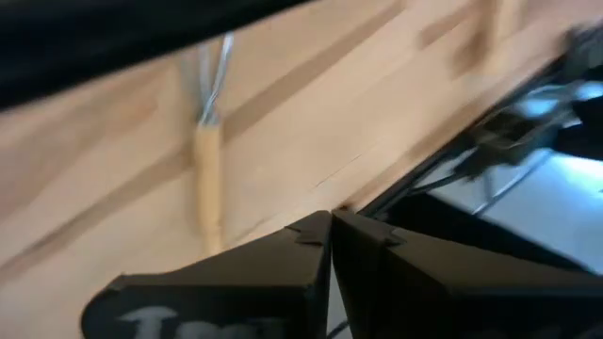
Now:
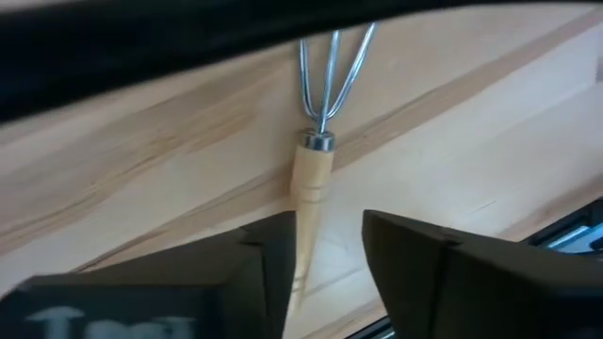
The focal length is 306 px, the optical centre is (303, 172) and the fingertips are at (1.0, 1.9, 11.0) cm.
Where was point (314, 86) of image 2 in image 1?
[197, 79]
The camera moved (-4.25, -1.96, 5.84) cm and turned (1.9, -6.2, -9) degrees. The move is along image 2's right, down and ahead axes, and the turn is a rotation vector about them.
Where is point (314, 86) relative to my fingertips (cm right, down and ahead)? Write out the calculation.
In image 1: (197, 79)
Lens distortion: small
Without the rotation = (197, 79) rotated by (-1.9, 6.2, 9) degrees = (248, 80)
Shift in x = 248 - 314 = -66 px
Pixels from centre = 248 - 303 = -55 px
Depth = (focal length × move right - pixels from centre × move ahead) / shift = (306 × (-4.25) - (-55) × 5.84) / (-66) = (-1300.5 - (-321.2)) / (-66) = -979.3 / (-66) = 14.8 cm
Right of the camera = (x - centre x) × depth / focal length = (314 - 303) × 14.8 / 306 = 0.5 cm
Down from the camera = (y - centre y) × depth / focal length = (86 - 172) × 14.8 / 306 = -4.2 cm
From the fingertips = (right, down, depth) - fingertips = (0.5, -4.2, 14.8) - (1.0, 1.9, 11.0) = (-0.5, -6.1, 3.8) cm
Between the fingers? no
